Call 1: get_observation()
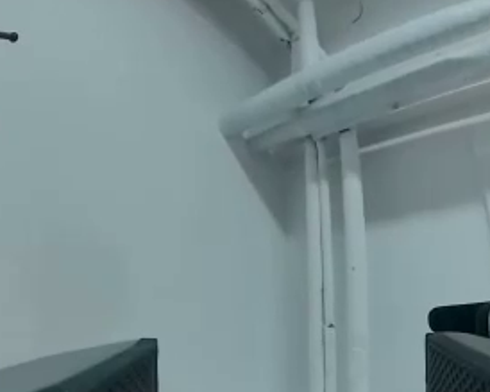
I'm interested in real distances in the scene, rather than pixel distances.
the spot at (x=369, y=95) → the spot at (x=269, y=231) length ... 866 mm.
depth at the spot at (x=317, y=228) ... 1168 mm.
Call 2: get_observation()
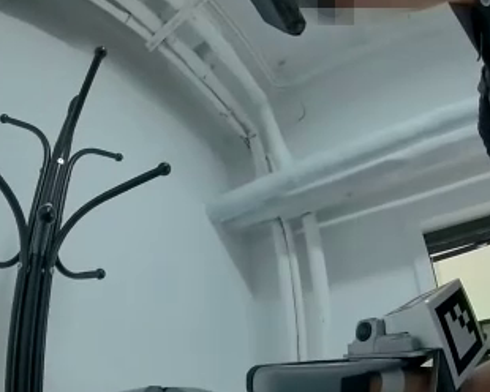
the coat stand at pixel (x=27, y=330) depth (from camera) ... 179 mm.
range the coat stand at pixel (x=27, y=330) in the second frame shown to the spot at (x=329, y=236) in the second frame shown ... 1786 mm.
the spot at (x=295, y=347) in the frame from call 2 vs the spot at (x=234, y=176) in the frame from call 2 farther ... The spot at (x=234, y=176) in the frame from call 2.
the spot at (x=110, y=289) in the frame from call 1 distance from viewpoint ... 817 mm.
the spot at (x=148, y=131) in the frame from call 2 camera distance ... 1352 mm.
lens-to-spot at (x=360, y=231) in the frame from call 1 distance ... 1049 mm.
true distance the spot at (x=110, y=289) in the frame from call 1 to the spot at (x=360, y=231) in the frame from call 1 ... 964 mm.
